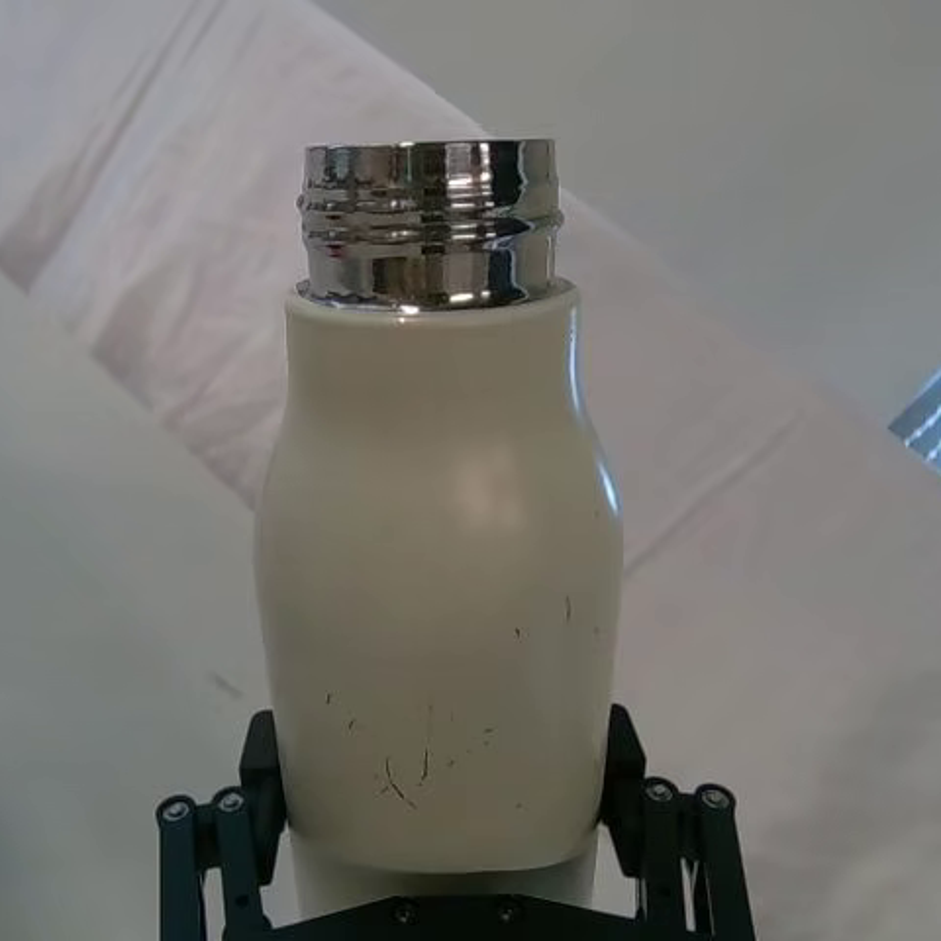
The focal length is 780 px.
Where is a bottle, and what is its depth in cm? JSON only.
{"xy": [440, 528], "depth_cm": 12.0}
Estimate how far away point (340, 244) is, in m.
0.115
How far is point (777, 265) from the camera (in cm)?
68.4
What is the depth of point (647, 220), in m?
0.717
